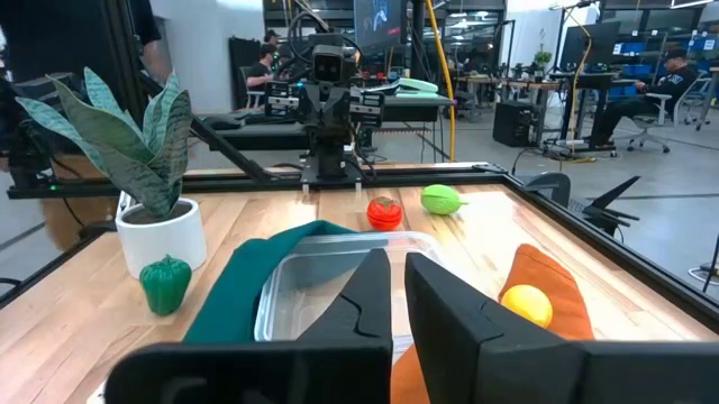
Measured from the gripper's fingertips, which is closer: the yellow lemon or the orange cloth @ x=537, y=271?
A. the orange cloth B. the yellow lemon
B
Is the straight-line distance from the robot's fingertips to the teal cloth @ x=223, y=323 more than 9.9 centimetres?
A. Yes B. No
A
